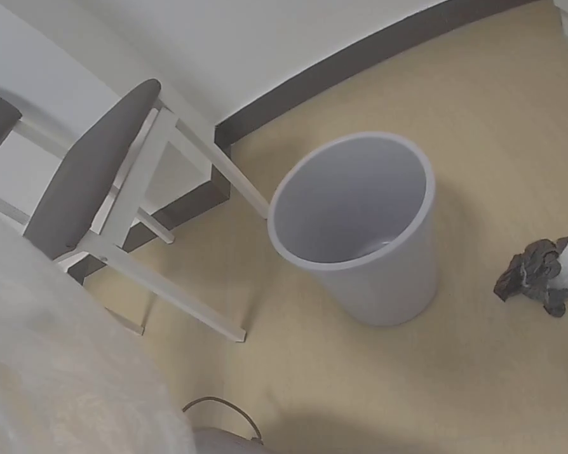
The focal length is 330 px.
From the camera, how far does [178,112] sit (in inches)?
25.50

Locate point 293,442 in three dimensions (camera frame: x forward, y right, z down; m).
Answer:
(0.494, 0.039, 0.357)

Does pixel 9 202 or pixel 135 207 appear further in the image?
pixel 9 202

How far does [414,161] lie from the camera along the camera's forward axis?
44.8 centimetres

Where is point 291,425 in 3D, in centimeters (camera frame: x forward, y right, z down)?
(51.8, 3.3, 33.7)

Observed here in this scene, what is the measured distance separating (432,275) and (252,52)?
0.806 m

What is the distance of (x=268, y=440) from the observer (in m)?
0.514

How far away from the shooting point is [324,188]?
57.1 cm

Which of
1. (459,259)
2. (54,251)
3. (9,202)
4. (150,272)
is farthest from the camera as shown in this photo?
(9,202)

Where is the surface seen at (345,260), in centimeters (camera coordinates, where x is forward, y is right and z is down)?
(66.0, 12.0, 6.0)

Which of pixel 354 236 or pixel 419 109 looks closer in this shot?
pixel 354 236

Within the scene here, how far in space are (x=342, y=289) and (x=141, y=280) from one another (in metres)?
0.306

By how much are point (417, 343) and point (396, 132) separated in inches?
20.18

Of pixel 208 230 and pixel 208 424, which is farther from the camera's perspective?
pixel 208 230

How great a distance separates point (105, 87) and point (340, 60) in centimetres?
67.8

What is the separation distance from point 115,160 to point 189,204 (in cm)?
57.1

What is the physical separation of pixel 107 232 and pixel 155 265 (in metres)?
0.609

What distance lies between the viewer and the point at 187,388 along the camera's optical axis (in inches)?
26.12

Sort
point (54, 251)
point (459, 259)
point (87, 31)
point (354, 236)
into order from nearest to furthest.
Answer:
1. point (54, 251)
2. point (459, 259)
3. point (354, 236)
4. point (87, 31)

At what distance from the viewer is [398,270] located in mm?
413

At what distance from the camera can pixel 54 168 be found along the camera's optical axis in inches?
33.42

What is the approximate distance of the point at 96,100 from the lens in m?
0.726

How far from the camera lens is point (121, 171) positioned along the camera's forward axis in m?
0.528
